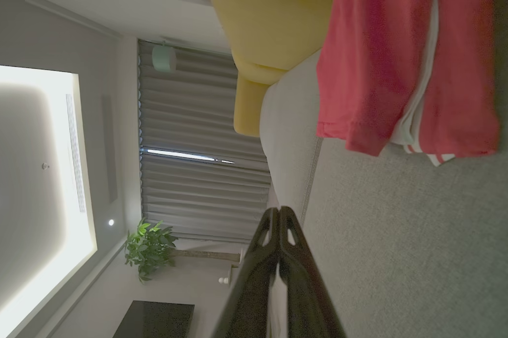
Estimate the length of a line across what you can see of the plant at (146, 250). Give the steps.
True size ~ 70.3 cm
Endpoints: (130, 265), (171, 230)
Size in the image = sqrt((171 - 130)**2 + (265 - 230)**2) = 54 px
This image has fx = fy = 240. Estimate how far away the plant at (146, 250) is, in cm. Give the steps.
Distance = focal length * true size / size in the image = 240 * 70.3 / 54 = 312.4 cm
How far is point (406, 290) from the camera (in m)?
0.165
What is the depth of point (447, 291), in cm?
13.6
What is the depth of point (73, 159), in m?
2.734
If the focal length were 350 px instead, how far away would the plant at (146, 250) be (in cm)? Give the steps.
Distance = focal length * true size / size in the image = 350 * 70.3 / 54 = 455.6 cm
